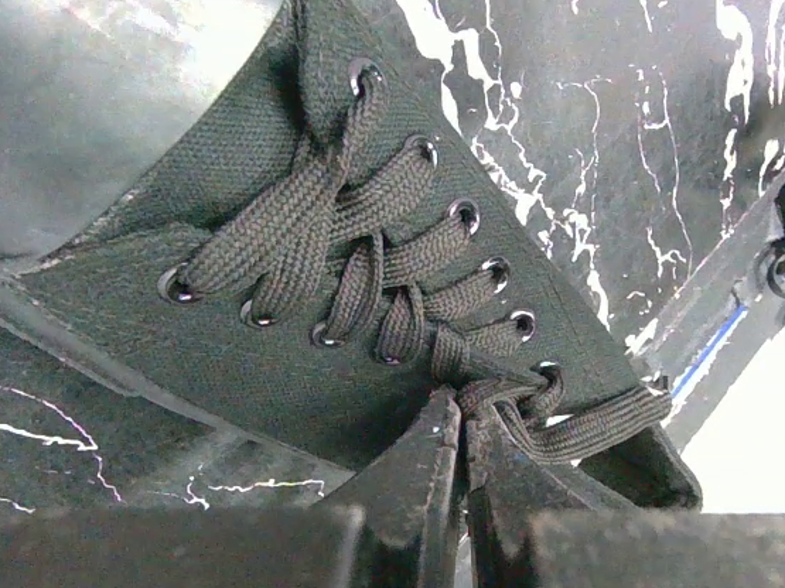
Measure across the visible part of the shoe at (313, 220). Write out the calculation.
Physical size ≈ 8.5 cm
Edges: (247, 433), (371, 35)
Size in the image = √((371 − 247)² + (433 − 35)²) = 417 px
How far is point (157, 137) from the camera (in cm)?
9.1
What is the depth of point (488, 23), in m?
0.175
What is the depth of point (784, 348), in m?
0.450
